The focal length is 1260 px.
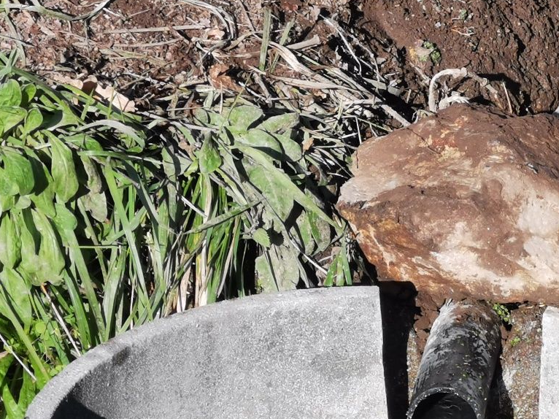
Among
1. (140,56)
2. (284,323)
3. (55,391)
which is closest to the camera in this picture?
(55,391)

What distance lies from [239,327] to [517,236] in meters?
0.72

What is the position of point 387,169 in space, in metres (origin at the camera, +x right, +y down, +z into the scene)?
(0.26, -0.10, 3.08)

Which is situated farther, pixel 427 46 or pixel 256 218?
pixel 427 46

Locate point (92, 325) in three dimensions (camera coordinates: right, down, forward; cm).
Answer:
(-41, 26, 283)

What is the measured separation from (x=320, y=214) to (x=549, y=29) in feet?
5.30

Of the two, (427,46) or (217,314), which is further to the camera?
(427,46)

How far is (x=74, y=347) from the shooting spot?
9.21ft

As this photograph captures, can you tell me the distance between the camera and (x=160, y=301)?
283 centimetres

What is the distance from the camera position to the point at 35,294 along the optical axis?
2.76 metres

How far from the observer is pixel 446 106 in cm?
351

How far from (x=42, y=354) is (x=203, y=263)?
0.40 meters

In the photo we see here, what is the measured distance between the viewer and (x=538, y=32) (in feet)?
13.8

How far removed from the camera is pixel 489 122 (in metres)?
3.12

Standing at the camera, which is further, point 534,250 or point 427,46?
point 427,46

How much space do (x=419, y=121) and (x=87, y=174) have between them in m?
0.87

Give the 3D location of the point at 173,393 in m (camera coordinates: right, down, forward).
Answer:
(-0.22, 0.38, 2.63)

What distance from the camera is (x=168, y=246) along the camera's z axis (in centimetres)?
285

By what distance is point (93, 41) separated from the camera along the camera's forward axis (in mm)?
3347

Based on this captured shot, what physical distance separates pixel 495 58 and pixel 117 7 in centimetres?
121

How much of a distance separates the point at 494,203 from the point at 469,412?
0.50 meters

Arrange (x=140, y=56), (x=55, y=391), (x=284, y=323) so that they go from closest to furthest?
(x=55, y=391) → (x=284, y=323) → (x=140, y=56)

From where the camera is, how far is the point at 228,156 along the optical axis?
295 cm
